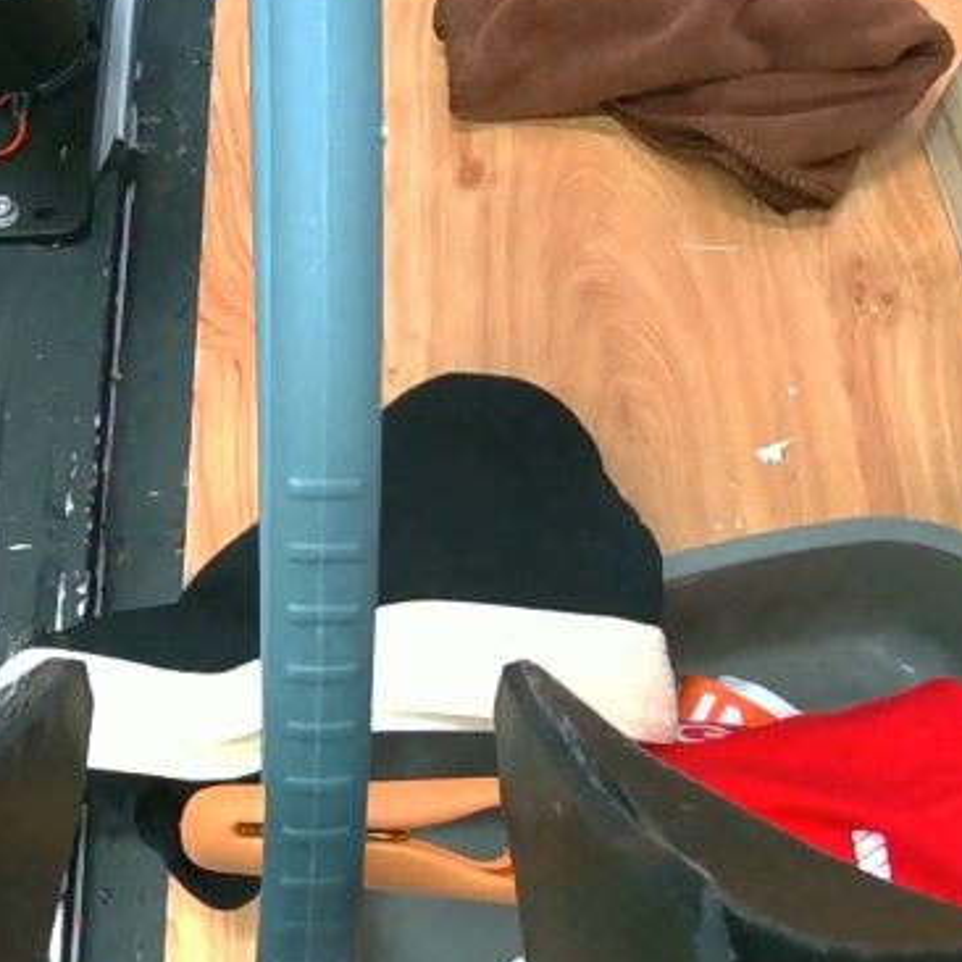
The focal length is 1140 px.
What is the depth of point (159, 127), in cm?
51.9
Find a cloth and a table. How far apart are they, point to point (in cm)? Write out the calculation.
Cloth: at (692, 24), depth ≈ 44.8 cm
Table: at (600, 287), depth ≈ 46.3 cm
Difference across the image ≈ 10.8 cm
Depth difference = 46.3 − 44.8 = 1.5 cm
Distance = √(difference across the image² + depth difference²) = √(10.8² + 1.5²) = 10.9 cm
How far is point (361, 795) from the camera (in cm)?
11.2
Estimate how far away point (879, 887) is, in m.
0.079
